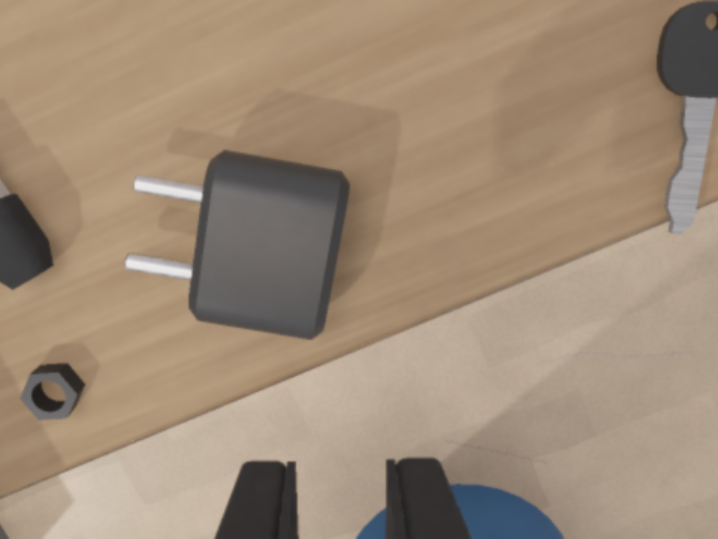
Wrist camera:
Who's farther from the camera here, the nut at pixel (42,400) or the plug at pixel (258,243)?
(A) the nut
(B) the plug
A
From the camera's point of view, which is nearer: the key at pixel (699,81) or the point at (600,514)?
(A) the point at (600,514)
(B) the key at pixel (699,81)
B
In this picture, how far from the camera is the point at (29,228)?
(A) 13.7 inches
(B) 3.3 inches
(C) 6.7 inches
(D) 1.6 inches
C
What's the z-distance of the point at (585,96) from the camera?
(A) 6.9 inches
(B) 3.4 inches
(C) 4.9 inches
A
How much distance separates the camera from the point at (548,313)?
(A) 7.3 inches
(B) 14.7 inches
A
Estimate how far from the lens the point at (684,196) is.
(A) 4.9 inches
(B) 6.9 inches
B
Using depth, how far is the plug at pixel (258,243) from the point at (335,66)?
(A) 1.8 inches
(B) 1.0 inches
A
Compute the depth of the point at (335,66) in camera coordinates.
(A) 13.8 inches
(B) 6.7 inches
B
